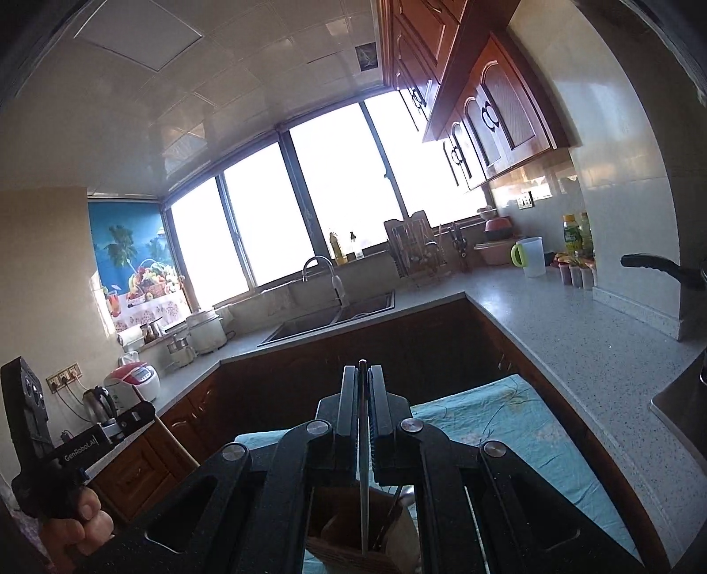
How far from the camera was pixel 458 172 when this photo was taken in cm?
147.2

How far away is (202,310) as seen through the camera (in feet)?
5.788

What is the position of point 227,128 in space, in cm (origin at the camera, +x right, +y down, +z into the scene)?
(-96.6, -127.6, 152.1)

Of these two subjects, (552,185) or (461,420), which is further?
(552,185)

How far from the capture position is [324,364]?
1.384m

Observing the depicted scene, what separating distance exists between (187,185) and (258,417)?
2.082 m

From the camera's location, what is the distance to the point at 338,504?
0.260 meters

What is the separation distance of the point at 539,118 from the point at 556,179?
0.540 meters

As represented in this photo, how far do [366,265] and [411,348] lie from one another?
68.5cm

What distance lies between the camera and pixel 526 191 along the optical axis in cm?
121.6

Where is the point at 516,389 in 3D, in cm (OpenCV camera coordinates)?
(34.8, 19.1, 50.9)

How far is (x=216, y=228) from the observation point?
2.059 meters

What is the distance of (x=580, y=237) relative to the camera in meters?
0.795

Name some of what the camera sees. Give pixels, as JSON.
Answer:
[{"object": "thin dark metal stick", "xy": [363, 464]}]

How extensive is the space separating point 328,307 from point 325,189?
88.5 cm

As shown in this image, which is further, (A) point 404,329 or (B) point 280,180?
(B) point 280,180

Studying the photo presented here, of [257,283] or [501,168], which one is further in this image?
[257,283]

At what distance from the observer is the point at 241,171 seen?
1.943 m
